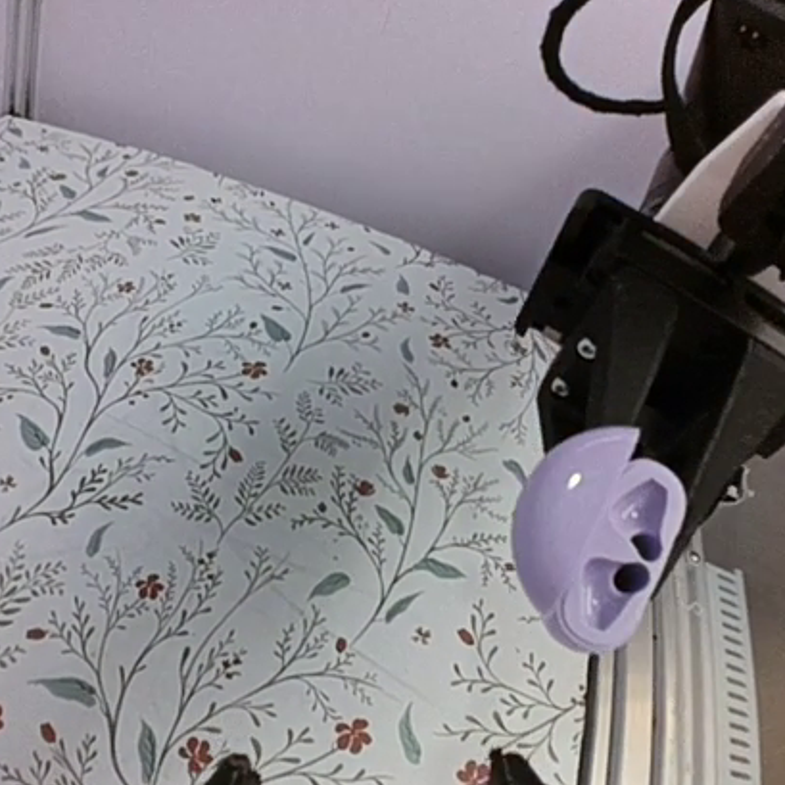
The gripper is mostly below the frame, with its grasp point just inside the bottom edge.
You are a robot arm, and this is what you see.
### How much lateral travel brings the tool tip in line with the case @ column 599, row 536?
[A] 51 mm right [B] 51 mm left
A

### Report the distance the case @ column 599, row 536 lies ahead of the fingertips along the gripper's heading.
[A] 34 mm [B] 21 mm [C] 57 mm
C

